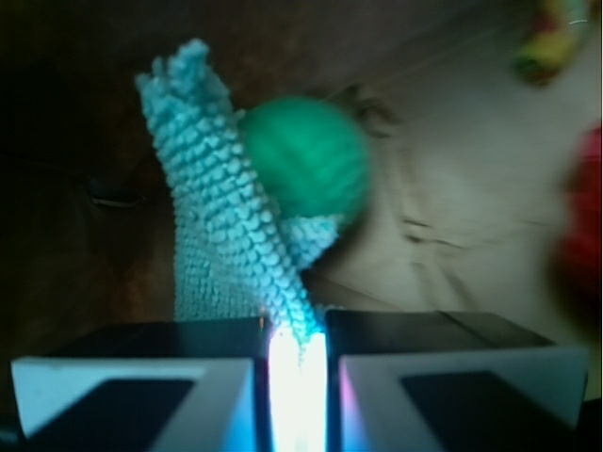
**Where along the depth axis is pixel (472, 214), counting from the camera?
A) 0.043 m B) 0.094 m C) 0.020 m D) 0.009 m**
B)

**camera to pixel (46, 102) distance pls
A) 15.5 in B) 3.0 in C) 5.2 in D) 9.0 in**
B)

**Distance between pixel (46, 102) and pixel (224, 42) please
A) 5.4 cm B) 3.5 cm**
A)

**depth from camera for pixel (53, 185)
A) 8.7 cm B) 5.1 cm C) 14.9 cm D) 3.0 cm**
A)

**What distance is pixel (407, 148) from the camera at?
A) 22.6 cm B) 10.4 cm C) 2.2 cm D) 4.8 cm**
B)

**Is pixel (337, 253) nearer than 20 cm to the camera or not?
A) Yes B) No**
A)

